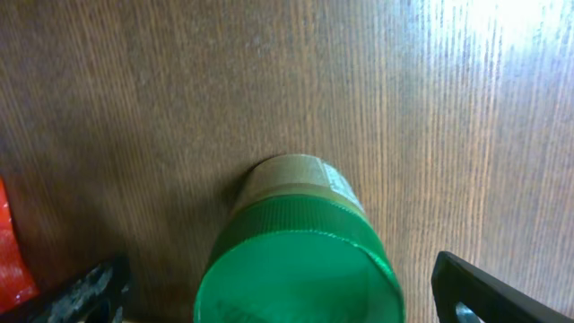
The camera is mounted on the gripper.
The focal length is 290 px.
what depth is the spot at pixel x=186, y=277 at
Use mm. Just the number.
185
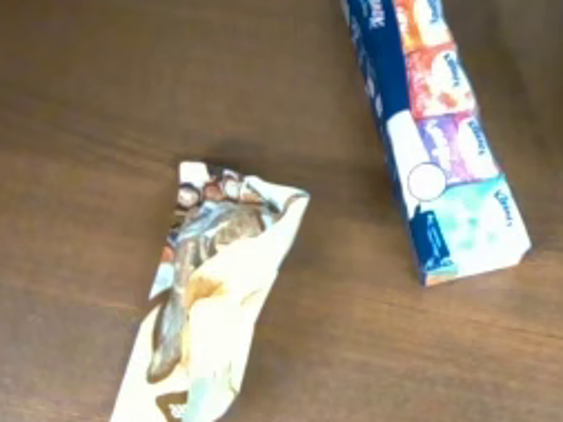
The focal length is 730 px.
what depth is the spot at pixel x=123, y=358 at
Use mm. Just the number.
530
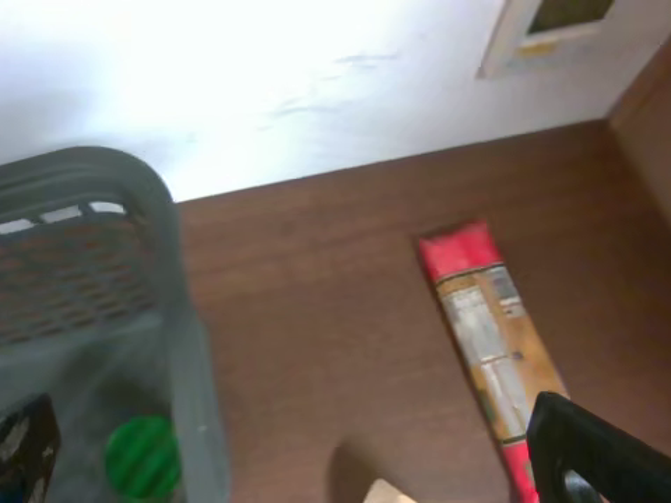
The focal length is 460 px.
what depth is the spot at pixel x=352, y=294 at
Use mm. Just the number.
555
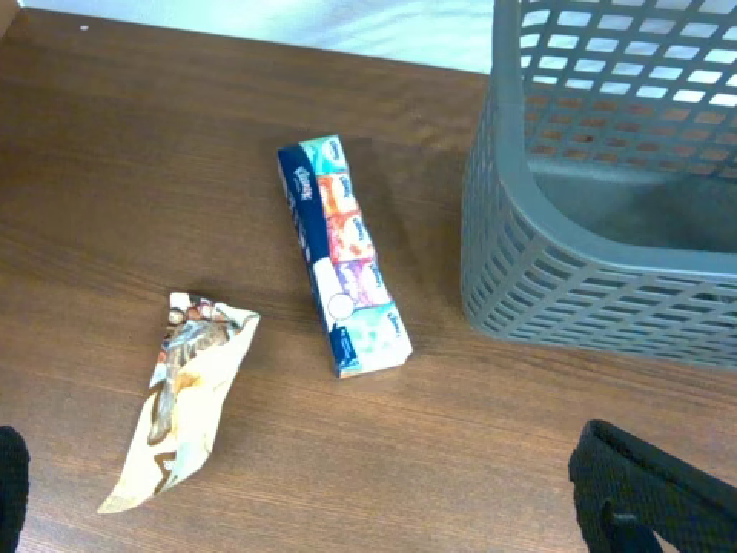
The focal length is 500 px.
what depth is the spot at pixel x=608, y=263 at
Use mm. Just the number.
276
